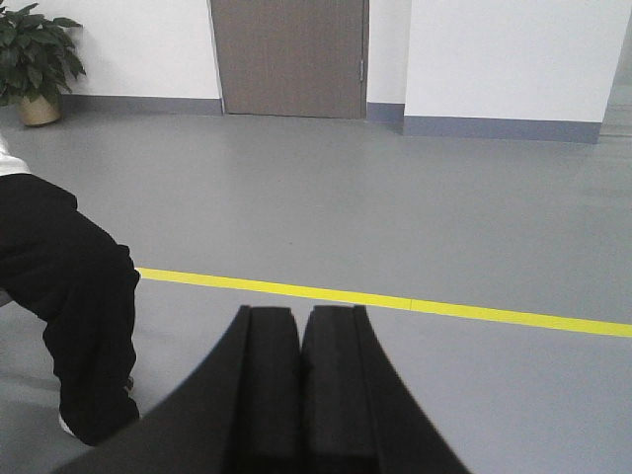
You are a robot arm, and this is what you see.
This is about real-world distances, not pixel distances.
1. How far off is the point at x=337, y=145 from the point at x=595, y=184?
roughly 1.21 meters
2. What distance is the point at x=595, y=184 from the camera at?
roughly 2.07 meters
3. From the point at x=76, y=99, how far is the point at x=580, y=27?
roughly 3.08 meters
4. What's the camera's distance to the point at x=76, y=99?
roughly 3.42 meters
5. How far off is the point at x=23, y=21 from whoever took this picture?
roughly 2.84 meters
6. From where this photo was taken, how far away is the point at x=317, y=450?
roughly 0.08 meters
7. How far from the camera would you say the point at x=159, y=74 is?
roughly 3.17 meters
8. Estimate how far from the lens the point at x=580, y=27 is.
roughly 2.25 meters
